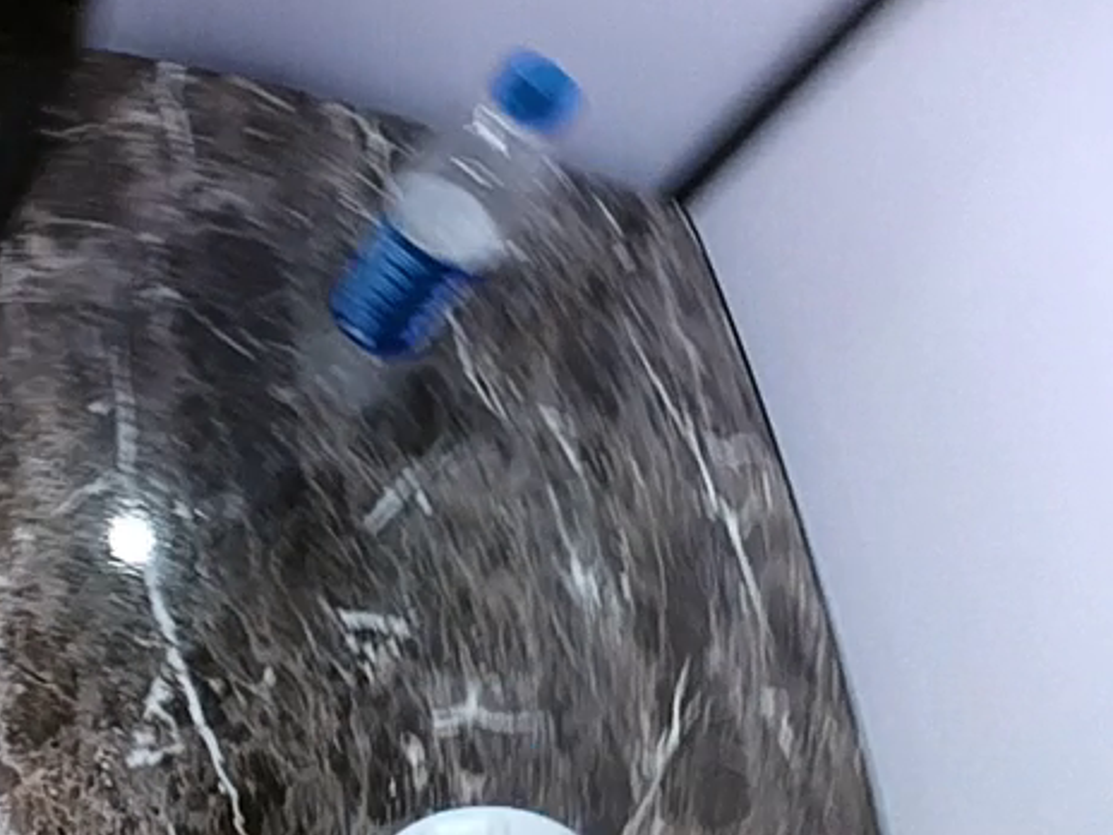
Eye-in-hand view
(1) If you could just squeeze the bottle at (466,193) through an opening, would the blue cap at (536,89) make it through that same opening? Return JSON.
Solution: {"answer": "yes"}
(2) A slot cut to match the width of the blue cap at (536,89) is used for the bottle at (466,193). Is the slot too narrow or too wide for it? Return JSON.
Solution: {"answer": "too narrow"}
